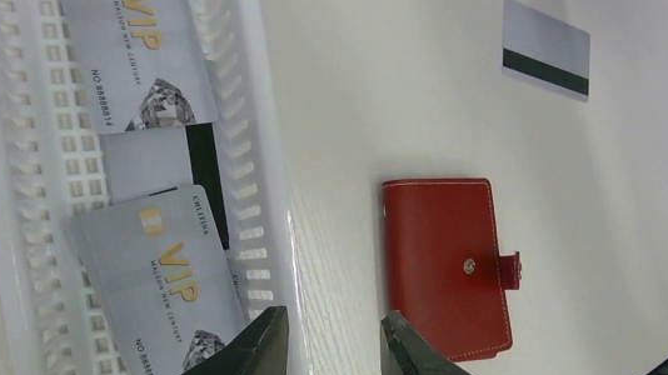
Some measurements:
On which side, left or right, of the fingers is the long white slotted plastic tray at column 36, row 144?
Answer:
Left
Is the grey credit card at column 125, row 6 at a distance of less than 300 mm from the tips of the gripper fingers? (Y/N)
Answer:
Y
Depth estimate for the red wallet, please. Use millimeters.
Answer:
277 mm
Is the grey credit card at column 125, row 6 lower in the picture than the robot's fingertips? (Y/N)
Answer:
N
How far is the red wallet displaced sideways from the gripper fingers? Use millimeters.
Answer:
68 mm to the right
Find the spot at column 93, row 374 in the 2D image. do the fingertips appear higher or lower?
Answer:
Higher
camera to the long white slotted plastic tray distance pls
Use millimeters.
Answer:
198 mm
